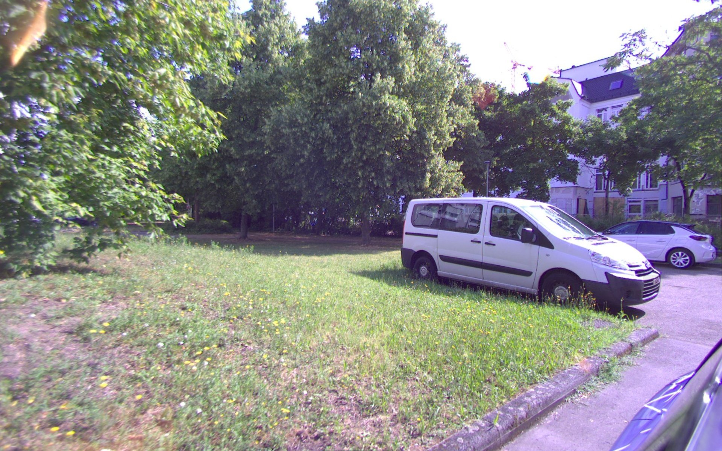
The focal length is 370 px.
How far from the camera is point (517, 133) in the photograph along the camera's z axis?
22.0 meters

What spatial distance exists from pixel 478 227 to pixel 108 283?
598 cm

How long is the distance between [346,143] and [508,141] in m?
13.3

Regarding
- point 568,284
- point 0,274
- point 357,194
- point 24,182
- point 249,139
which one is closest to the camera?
point 0,274

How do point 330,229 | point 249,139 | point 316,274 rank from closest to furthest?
point 316,274 < point 249,139 < point 330,229

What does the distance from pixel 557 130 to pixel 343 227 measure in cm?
1626

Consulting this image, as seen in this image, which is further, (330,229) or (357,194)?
(330,229)

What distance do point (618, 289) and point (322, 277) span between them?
4819 millimetres

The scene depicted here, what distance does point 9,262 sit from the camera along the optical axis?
15.6 feet

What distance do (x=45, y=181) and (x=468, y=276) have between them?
6735 millimetres

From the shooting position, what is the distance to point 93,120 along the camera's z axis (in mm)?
5451

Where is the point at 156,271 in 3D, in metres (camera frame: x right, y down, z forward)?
(-2.86, 0.70, 5.35)

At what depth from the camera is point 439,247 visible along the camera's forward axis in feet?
25.9

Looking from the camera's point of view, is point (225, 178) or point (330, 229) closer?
point (225, 178)

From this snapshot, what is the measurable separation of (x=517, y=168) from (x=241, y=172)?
49.8 feet

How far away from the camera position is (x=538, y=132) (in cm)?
2304

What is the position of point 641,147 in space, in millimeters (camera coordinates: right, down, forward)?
(14561, -3651, 19063)

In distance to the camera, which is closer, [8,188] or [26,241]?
[8,188]

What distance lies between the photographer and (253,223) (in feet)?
116

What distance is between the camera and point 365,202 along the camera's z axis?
1596 centimetres

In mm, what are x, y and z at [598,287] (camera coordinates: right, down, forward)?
(3576, 938, 5514)

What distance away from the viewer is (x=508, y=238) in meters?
7.48

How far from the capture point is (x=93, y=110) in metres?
5.44
